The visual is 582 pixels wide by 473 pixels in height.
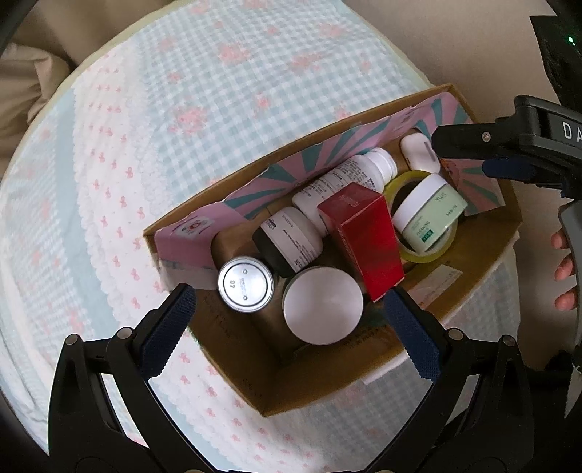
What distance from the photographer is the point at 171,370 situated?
0.23 metres

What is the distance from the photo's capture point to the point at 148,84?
25.6 cm

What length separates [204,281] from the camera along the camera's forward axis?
0.20 m

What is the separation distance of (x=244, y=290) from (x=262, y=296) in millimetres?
18

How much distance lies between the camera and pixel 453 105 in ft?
0.53

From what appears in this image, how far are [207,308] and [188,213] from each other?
0.274 ft

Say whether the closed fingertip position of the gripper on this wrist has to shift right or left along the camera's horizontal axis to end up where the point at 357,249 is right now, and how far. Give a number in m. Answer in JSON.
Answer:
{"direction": "right", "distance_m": 0.052}

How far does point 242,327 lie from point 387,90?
0.37 m

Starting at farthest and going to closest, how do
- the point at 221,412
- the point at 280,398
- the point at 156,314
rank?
the point at 221,412 > the point at 280,398 > the point at 156,314

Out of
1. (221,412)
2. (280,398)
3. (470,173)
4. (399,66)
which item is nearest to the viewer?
(280,398)

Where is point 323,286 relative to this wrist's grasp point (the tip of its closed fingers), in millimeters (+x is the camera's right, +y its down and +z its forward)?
(28, 15, 51)

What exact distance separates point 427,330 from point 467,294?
0.330ft

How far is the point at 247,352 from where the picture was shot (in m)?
0.19

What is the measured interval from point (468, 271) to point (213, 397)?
336 mm

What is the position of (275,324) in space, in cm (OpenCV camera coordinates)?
(-1.7, 10.8, 23.3)

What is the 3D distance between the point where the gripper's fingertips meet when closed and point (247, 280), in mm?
80

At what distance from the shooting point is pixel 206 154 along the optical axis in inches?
10.02

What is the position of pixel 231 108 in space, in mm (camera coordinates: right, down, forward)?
(-79, -156, 259)

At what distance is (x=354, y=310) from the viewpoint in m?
0.18

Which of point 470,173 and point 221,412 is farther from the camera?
point 221,412

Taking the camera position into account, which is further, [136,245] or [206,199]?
[136,245]

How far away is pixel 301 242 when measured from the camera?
19.2 centimetres

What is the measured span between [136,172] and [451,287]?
0.38 meters

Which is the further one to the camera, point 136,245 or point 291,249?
point 136,245

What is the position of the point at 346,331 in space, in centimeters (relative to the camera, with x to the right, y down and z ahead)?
(4.9, 9.3, 18.0)

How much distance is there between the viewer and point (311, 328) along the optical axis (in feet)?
0.59

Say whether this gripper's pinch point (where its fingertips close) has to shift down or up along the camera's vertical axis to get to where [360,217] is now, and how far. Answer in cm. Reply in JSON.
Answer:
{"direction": "up", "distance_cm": 4.2}
